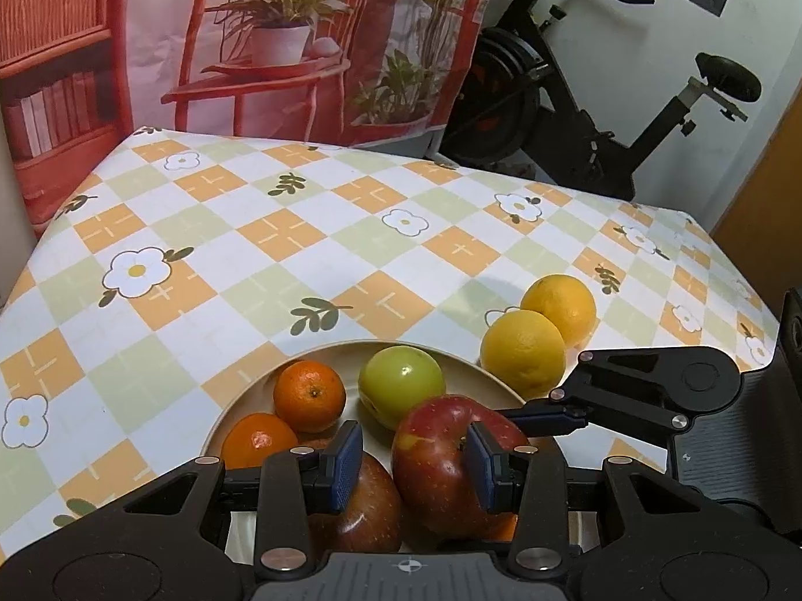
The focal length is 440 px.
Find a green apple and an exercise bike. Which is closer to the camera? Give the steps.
Green apple: pixel (398, 378), depth ≈ 21.3 cm
Exercise bike: pixel (501, 117), depth ≈ 128.1 cm
Depths: 21.3 < 128.1
Closer to the camera: green apple
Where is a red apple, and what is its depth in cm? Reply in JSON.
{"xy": [427, 459], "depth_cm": 15.5}
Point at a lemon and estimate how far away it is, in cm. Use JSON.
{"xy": [523, 349], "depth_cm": 24.4}
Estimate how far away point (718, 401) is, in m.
0.156
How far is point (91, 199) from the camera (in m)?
0.311
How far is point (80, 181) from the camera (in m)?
0.514
